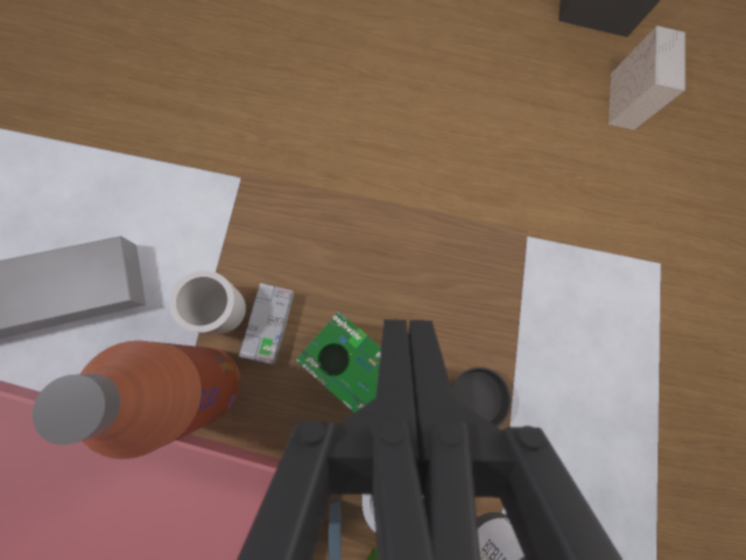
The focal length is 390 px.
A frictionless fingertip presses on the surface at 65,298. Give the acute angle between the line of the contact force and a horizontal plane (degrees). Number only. 90
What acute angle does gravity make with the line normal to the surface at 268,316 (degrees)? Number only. 0
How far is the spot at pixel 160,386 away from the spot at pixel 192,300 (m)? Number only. 0.139
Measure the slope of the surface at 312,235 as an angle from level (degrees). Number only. 0
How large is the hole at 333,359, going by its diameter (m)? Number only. 0.025
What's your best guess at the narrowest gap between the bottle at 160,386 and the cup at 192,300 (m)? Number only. 0.011
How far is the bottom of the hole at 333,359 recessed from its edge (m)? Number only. 0.039
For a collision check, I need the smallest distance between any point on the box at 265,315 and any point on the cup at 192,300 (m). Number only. 0.008
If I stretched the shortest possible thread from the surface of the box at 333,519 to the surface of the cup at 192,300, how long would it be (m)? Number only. 0.169
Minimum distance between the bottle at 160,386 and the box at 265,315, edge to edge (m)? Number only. 0.008
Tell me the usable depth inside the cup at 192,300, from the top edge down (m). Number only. 0.048
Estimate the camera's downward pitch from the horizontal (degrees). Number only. 77
